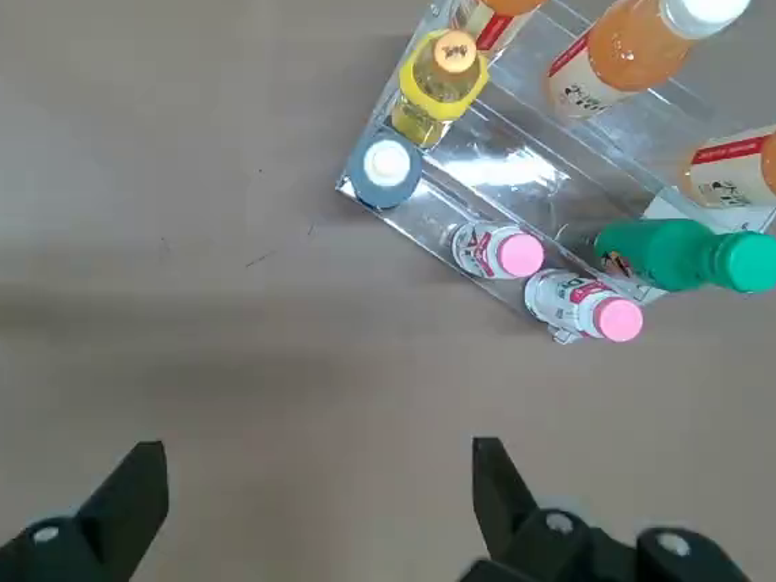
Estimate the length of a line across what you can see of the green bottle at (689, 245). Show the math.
True size: about 5.7 cm
Endpoints: (689, 288), (690, 220)
Size in pixels = sqrt((690 - 689)^2 + (288 - 220)^2) = 68 px
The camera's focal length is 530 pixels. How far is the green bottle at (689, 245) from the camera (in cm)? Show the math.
Distance = focal length * true size / size in pixels = 530 * 5.7 / 68 = 44.4 cm
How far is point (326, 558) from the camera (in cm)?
70.1
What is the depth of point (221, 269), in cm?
68.0
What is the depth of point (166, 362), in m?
0.690
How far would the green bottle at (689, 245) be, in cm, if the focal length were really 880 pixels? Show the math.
Distance = focal length * true size / size in pixels = 880 * 5.7 / 68 = 73.8 cm
